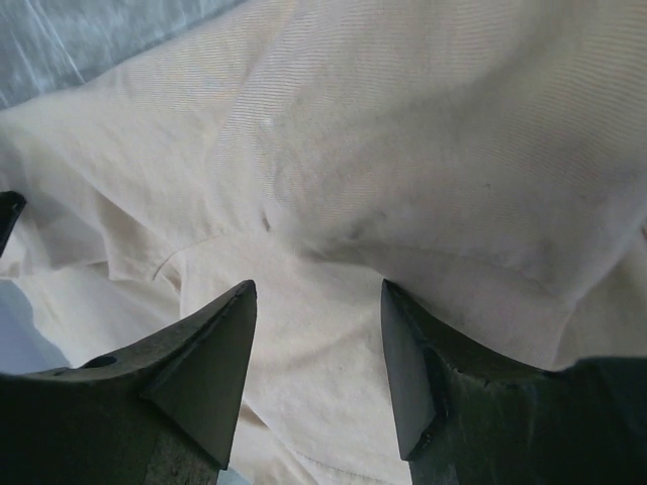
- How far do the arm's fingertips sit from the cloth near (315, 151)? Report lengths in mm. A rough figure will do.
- It's 51 mm.
